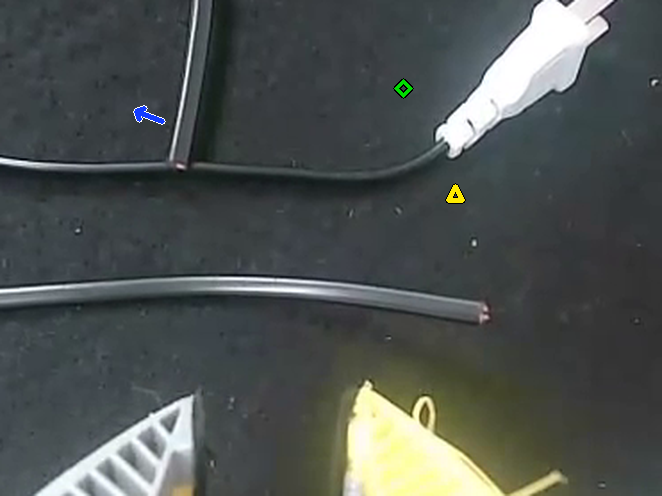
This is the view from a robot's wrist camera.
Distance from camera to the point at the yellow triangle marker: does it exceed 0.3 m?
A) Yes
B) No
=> B
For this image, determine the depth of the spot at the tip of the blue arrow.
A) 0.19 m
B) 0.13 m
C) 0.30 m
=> A
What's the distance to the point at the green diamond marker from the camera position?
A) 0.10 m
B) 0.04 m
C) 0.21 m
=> C
